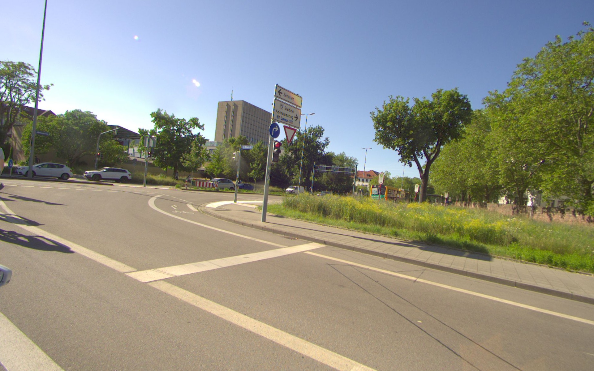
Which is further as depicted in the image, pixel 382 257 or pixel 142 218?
pixel 142 218

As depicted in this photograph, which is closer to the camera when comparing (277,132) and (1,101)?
(277,132)

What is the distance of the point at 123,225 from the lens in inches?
332

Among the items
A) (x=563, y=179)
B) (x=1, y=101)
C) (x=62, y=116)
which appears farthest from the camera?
(x=1, y=101)

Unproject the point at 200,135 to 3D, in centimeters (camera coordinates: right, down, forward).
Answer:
(-1771, -1014, 5530)

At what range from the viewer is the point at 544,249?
10.5 metres

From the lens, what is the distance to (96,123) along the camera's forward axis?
39.5m

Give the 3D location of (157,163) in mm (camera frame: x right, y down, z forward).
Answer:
(-23131, -4844, 50221)

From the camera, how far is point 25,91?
49950 mm

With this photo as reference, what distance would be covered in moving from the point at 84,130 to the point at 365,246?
138 ft

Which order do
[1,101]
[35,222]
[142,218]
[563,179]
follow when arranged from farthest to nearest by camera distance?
1. [1,101]
2. [563,179]
3. [142,218]
4. [35,222]

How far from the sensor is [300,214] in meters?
14.4

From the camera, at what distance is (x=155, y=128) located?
51959 millimetres

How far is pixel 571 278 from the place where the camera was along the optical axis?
26.6ft

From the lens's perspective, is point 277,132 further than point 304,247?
Yes

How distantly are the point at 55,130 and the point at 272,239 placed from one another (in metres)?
40.7

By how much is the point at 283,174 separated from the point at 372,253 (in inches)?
2820

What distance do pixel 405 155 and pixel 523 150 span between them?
14645 millimetres

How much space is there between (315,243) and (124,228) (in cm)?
543

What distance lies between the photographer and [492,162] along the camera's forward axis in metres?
36.0

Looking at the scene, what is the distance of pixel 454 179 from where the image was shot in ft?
169

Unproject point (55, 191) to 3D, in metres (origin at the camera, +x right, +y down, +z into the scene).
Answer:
(-11.62, -0.13, 14.61)

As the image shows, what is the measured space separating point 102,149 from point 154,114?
404 inches
